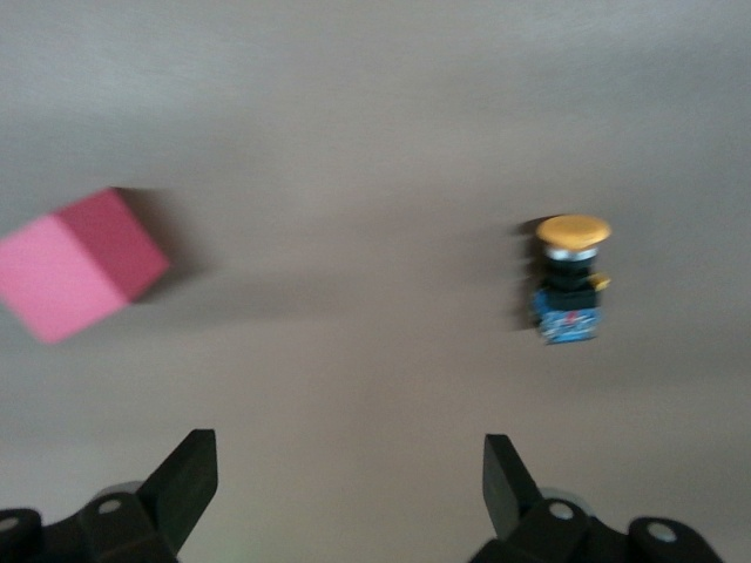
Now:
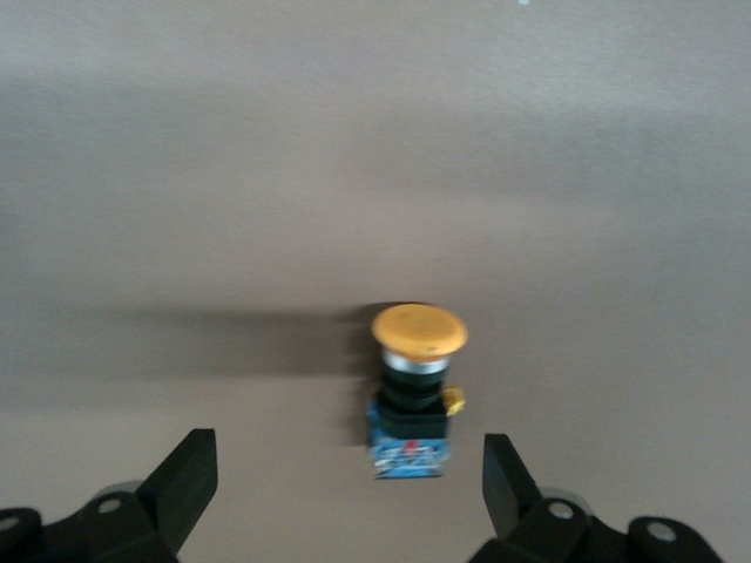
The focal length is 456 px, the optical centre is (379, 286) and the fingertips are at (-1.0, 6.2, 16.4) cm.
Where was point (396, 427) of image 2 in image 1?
[559, 303]
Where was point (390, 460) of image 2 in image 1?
[556, 328]
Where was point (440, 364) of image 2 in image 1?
[592, 251]
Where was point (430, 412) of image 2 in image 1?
[585, 289]
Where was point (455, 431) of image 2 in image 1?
[605, 301]
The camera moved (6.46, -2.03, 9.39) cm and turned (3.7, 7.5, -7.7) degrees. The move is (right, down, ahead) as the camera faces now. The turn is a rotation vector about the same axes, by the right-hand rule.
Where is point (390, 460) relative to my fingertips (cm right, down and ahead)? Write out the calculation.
Same point in image 1: (556, 328)
Lens distortion: small
Corrected for the turn = (556, 328) rotated by (-3.7, -7.5, 7.7) degrees = (483, 374)
Shift in x = 483 - 390 = 93 px
Pixels from centre = 483 - 379 = 104 px
Depth = (focal length × move right - pixels from centre × move ahead) / shift = (456 × 6.46 - 104 × 9.39) / 93 = (2945.76 - 976.56) / 93 = 1969.2 / 93 = 21.2 cm
Right of the camera = (x - centre x) × depth / focal length = (390 - 379) × 21.2 / 456 = 0.5 cm
Down from the camera = (y - centre y) × depth / focal length = (460 - 286) × 21.2 / 456 = 8.1 cm
From the fingertips = (right, down, depth) - fingertips = (0.5, 8.1, 21.2) - (-1.0, 6.2, 16.4) = (1.5, 1.9, 4.8) cm
Between the fingers? no
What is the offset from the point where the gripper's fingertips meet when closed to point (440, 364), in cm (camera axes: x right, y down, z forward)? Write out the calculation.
Same point in image 1: (592, 251)
Lens distortion: small
Corrected for the turn = (592, 251) rotated by (-3.7, -7.5, 7.7) degrees = (524, 305)
Shift in x = 524 - 440 = 84 px
Pixels from centre = 524 - 379 = 145 px
Depth = (focal length × move right - pixels from centre × move ahead) / shift = (456 × 6.46 - 145 × 9.39) / 84 = (2945.76 - 1361.55) / 84 = 1584.21 / 84 = 18.9 cm
Right of the camera = (x - centre x) × depth / focal length = (440 - 379) × 18.9 / 456 = 2.5 cm
Down from the camera = (y - centre y) × depth / focal length = (364 - 286) × 18.9 / 456 = 3.2 cm
From the fingertips = (right, down, depth) - fingertips = (2.5, 3.2, 18.9) - (-1.0, 6.2, 16.4) = (3.5, -3.0, 2.5) cm
Between the fingers? no
